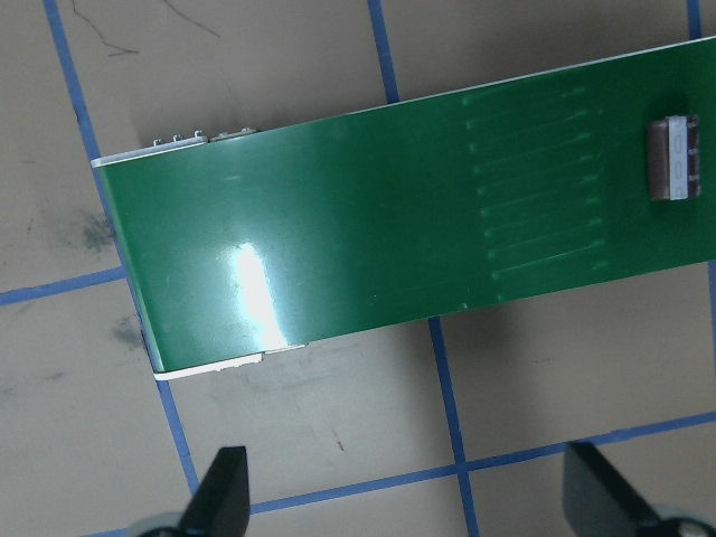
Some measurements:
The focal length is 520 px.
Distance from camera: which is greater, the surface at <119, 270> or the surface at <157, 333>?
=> The surface at <119, 270>.
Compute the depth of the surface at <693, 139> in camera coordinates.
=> About 34.6 centimeters.
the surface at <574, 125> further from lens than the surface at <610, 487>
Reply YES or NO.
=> YES.
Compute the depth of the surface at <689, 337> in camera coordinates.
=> About 45.3 centimeters.
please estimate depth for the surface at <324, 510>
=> About 47.8 centimeters.
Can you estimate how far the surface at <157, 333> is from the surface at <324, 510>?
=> About 23.5 centimeters.
